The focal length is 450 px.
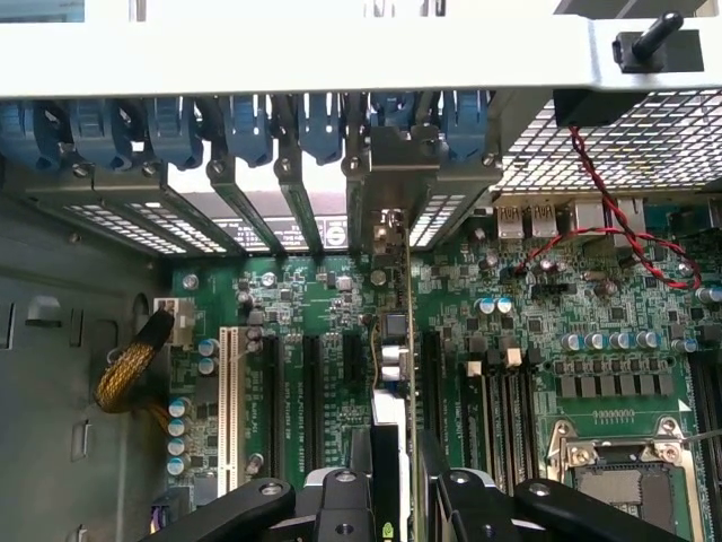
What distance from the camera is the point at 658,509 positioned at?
22.3 cm

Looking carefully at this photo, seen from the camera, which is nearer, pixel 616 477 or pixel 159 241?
pixel 159 241

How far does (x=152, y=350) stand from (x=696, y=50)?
18.8cm

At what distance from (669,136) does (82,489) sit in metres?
0.25

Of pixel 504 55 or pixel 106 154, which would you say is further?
pixel 106 154

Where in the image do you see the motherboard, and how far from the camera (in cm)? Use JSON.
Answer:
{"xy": [564, 373], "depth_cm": 23.3}

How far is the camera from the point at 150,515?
8.33 inches

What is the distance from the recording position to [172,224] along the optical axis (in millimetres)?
174

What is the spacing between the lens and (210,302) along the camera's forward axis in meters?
0.24

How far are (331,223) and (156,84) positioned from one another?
0.15m

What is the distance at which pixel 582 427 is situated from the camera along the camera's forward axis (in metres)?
0.23

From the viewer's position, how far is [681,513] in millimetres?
223

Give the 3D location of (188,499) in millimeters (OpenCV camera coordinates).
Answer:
(-85, 110, 218)

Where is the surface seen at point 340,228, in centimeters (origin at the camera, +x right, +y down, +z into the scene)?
(-1.1, -2.5, 23.5)

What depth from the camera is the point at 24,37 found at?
0.09m

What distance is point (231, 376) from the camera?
22.1 centimetres

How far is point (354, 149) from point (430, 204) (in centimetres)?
4.0

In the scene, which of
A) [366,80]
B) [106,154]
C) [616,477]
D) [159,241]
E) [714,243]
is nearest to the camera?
[366,80]

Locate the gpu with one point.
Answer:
[397,326]
